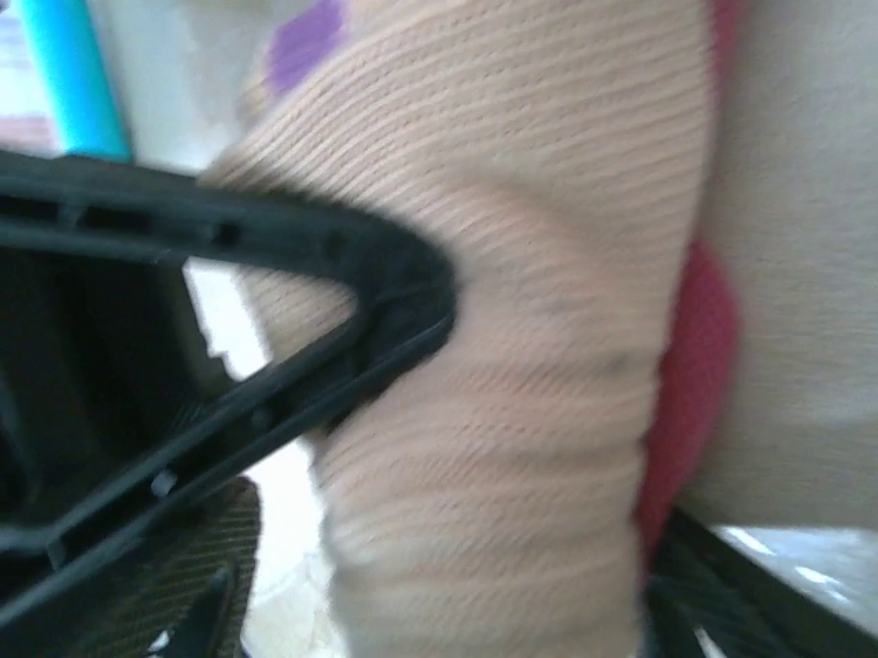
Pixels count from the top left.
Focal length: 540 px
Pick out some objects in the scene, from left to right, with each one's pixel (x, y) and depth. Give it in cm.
1. blue tube: [61, 34]; 27.8 cm
2. red cloth: [694, 373]; 7.0 cm
3. clear plastic bag: [836, 569]; 7.1 cm

